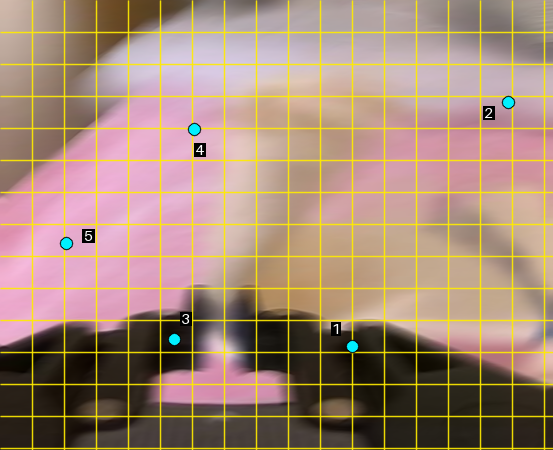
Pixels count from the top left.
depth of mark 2 52.2 cm
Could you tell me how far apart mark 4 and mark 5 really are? 30.1 cm
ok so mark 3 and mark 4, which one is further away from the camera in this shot Mark 4
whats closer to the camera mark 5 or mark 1 Mark 1
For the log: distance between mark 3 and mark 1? 4.6 cm
